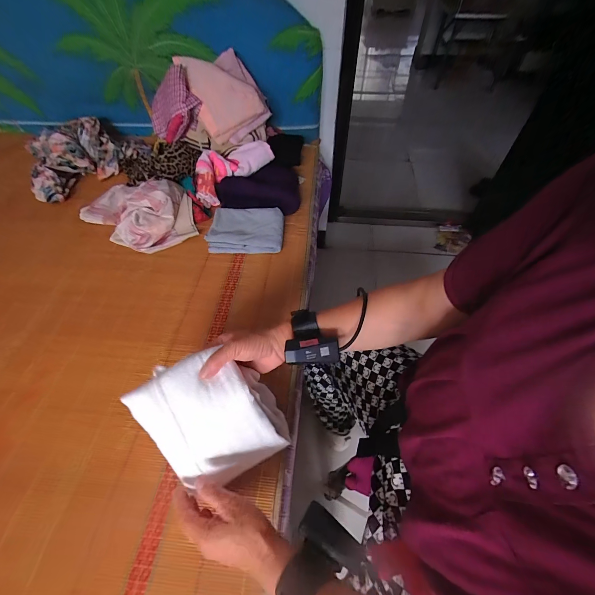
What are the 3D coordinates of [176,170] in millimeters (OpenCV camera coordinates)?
(-320, -338, 746)

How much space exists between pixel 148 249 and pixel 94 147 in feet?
1.55

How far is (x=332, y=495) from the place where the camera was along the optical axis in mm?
699

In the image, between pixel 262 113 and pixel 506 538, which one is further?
pixel 262 113

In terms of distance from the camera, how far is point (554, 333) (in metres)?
0.18

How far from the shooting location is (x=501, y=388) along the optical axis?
0.21m

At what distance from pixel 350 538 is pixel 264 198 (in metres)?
0.70

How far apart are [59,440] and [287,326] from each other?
1.415ft

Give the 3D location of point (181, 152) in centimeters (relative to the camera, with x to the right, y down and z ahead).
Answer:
(-32.1, -40.3, 77.9)

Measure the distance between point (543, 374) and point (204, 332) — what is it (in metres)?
0.52

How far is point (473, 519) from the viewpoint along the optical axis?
204mm

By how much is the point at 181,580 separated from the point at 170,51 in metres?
1.12

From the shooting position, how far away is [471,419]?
0.22 meters

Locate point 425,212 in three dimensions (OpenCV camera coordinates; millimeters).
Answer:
(749, -501, 1648)

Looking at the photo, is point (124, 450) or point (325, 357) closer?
point (325, 357)

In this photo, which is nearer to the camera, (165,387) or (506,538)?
(506,538)

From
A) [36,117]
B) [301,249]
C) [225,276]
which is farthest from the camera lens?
[36,117]

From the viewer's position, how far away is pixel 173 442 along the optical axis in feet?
1.20

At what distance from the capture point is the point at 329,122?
97.7 centimetres

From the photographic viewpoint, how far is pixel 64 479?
1.428ft

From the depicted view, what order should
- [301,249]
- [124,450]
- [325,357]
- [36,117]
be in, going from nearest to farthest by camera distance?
[325,357] < [124,450] < [301,249] < [36,117]

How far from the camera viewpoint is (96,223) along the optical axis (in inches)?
29.99

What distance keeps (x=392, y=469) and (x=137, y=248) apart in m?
0.71
